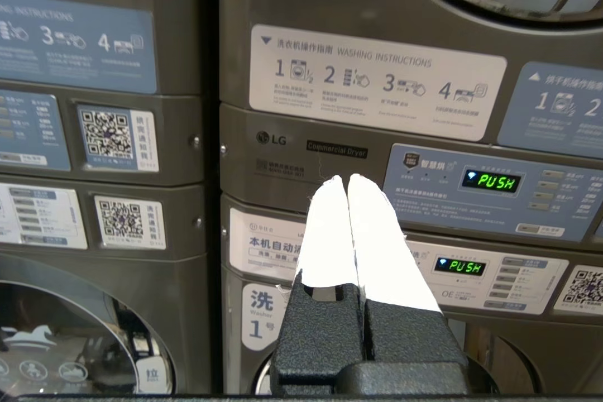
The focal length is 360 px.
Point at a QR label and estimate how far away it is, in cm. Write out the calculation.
Pixel: (129, 216)
Edge pixels: (99, 221), (164, 224)
Size in pixels = √((164 - 99)² + (224 - 221)²) = 65 px
True size ≈ 9.6 cm
Depth = focal length × true size / size in pixels = 360 × 9.6 / 65 = 53.2 cm
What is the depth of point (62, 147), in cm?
49.2
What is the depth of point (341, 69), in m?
0.412
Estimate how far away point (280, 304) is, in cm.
57.9
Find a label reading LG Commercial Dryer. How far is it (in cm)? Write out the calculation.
Pixel: (380, 84)
Edge pixels: (251, 67), (494, 100)
Size in pixels = √((494 - 251)² + (100 - 67)²) = 245 px
True size ≈ 28.2 cm
Depth = focal length × true size / size in pixels = 360 × 28.2 / 245 = 41.4 cm
